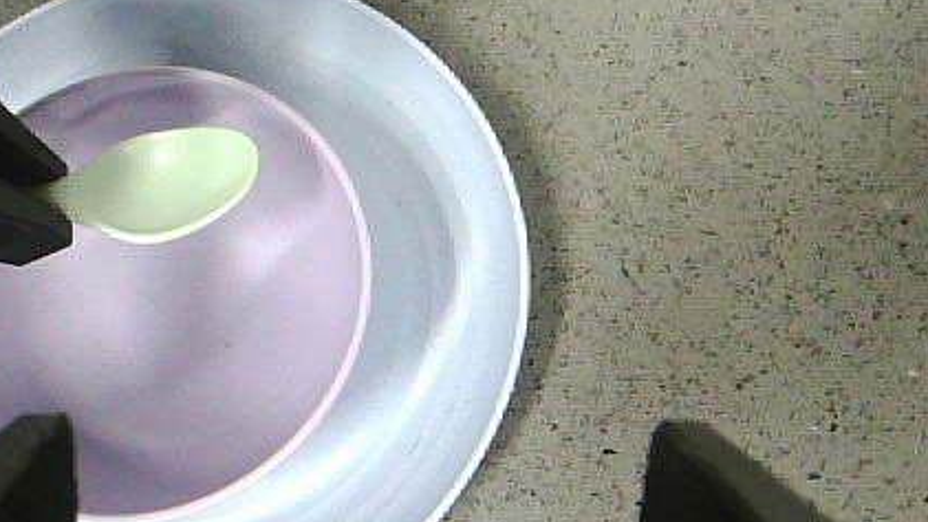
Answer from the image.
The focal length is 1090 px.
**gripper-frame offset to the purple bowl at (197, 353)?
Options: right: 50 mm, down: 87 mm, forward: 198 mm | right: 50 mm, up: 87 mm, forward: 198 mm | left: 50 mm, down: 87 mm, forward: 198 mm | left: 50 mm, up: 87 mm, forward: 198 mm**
left: 50 mm, down: 87 mm, forward: 198 mm

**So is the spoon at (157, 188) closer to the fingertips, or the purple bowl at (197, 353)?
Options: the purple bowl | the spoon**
the spoon

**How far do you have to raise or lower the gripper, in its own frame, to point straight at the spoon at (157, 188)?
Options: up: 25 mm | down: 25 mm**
down: 25 mm

